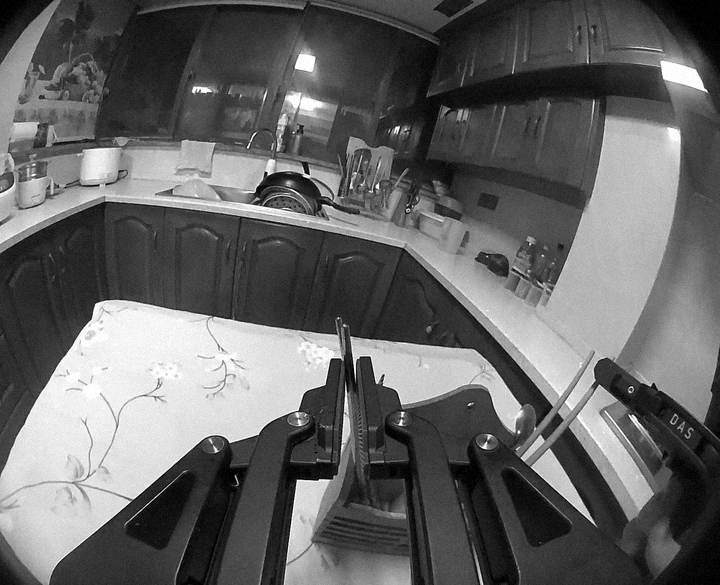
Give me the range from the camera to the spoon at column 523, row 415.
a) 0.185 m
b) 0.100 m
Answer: a
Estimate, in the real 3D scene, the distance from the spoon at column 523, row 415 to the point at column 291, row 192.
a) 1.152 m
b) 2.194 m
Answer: a
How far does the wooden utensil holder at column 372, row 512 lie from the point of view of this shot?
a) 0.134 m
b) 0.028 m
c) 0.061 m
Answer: a
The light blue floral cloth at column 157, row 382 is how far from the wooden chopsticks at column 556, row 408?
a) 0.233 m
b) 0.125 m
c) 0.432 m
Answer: c
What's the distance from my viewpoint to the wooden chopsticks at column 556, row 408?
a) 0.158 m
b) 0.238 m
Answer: a
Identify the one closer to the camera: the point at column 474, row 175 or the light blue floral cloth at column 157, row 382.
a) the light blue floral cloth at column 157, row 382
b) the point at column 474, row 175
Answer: a
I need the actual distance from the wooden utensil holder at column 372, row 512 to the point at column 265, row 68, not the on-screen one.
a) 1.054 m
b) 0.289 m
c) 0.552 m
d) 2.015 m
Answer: d
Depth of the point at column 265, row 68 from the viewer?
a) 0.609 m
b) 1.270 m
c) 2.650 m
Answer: b
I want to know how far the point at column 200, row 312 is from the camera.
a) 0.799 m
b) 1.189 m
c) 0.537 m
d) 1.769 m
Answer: b
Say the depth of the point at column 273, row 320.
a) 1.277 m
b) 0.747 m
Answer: a
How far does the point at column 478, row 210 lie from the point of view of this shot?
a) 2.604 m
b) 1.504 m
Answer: b
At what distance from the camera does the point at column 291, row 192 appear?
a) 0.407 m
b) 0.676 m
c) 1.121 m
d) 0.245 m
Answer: c
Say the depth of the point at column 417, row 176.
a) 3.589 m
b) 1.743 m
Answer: b
